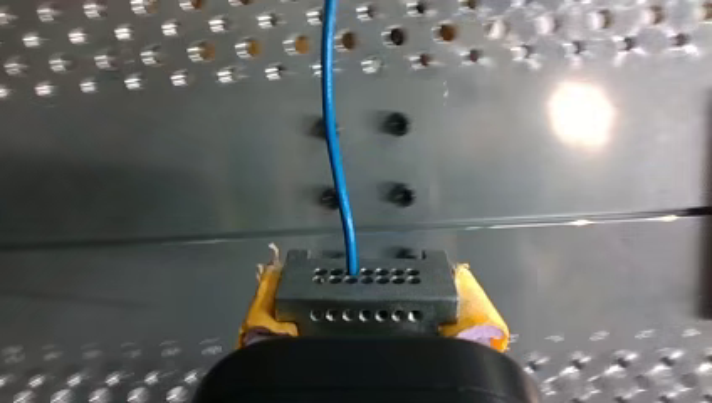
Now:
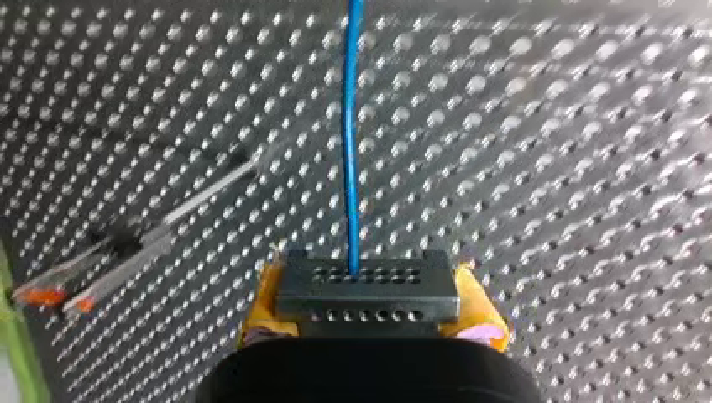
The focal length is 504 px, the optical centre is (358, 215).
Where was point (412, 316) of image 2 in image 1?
moved
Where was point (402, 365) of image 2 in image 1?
on the gripper
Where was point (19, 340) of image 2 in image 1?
out of view
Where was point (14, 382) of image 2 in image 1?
out of view
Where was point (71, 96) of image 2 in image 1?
out of view
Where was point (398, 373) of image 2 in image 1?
on the gripper
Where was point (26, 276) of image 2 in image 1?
out of view
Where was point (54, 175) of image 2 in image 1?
out of view
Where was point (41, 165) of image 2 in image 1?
out of view
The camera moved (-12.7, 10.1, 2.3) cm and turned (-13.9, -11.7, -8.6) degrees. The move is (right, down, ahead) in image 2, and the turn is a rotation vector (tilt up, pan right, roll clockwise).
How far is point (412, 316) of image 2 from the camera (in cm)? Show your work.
In image 1: it moved, so can't triangulate
Depth ≈ 11.1 cm
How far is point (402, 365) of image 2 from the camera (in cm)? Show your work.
In image 1: it moves with the camera, so can't triangulate
Depth ≈ 7.8 cm
